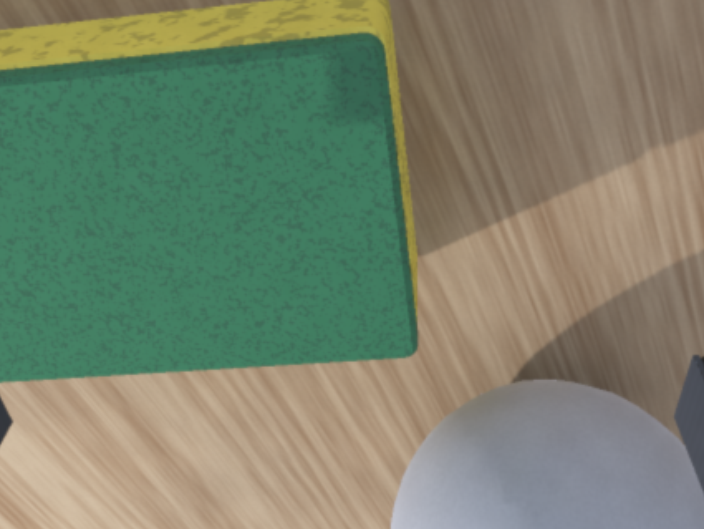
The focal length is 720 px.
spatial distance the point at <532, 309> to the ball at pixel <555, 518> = 5.1cm.
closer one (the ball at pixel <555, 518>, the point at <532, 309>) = The ball at pixel <555, 518>.
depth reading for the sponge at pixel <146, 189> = 11.5cm.
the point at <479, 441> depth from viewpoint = 14.0cm.
